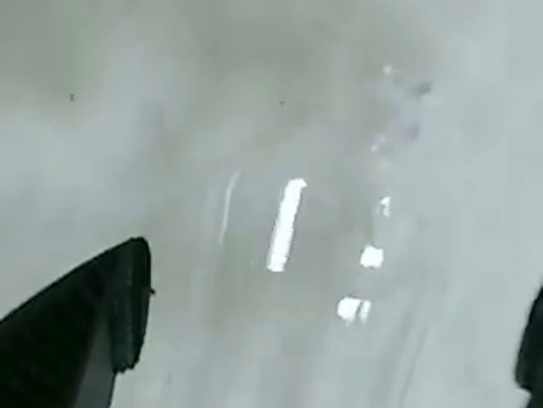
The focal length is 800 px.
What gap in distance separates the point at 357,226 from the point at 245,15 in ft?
0.156

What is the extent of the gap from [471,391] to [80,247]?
0.090 m

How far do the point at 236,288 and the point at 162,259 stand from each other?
0.017 metres

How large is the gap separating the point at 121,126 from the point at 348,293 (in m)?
0.058

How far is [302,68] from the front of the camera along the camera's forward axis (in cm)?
14.7

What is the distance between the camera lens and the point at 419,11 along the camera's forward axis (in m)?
0.145

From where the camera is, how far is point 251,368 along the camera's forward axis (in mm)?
173

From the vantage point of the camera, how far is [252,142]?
6.00 inches

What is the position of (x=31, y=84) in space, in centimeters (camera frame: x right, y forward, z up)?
(-4.4, 14.5, 2.2)

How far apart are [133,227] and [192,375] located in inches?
1.45

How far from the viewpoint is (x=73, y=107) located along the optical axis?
0.147m

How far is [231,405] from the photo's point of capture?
0.176 m

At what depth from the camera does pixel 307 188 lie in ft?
0.515

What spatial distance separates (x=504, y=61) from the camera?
150 millimetres

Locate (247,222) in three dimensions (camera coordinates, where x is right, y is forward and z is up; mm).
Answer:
(-5, 159, -4)

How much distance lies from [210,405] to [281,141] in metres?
0.063

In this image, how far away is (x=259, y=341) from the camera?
170 mm

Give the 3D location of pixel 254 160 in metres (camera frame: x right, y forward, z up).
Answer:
(-0.003, 0.154, 0.008)
